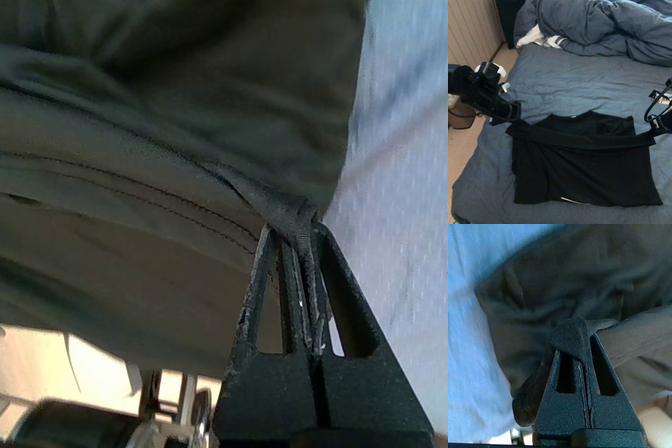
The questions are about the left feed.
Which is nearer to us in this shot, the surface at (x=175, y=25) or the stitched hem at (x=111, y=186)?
the surface at (x=175, y=25)
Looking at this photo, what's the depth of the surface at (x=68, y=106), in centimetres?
18.7cm
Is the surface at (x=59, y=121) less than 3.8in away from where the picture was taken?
no
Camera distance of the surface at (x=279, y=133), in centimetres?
17.6cm
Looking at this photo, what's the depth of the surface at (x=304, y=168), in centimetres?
17.8cm
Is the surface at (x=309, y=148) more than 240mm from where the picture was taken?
no
